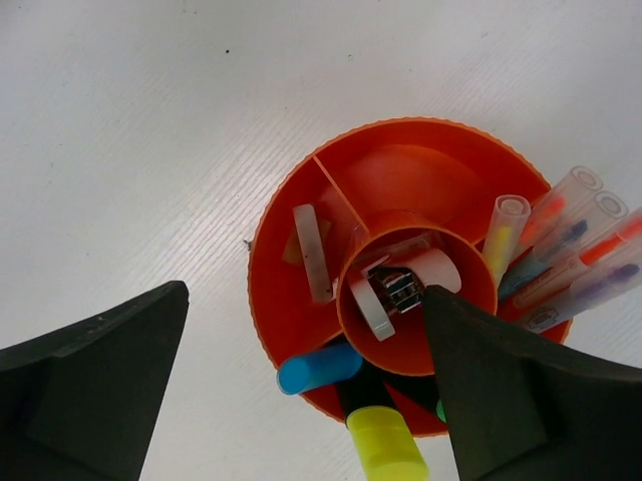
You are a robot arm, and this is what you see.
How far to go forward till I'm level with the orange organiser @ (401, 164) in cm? 11.2
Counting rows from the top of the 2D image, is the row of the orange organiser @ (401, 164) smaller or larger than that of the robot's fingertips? smaller
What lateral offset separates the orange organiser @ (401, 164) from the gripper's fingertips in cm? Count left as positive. -5.7
